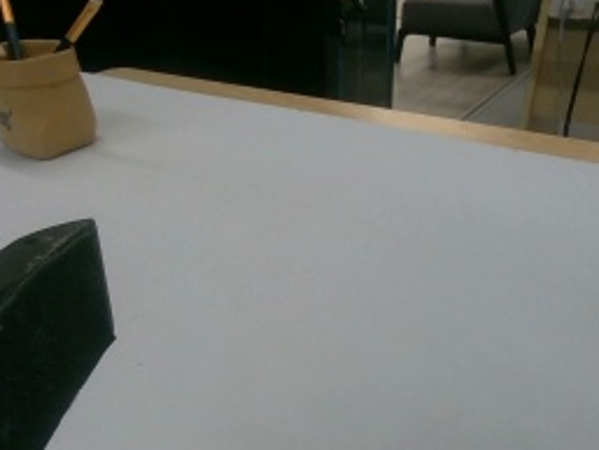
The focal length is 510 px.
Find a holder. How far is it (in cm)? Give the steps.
Pixel: (40, 99)
Opposite edges: (24, 60), (55, 158)
Size in the image = √((55 − 24)² + (158 − 60)²) = 103 px
Physical size ≈ 7.5 cm
Distance = focal length × physical size / size in the image = 510 × 7.5 / 103 = 37.1 cm
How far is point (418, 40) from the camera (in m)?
4.130
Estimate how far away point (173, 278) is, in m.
0.266
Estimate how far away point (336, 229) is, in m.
0.301
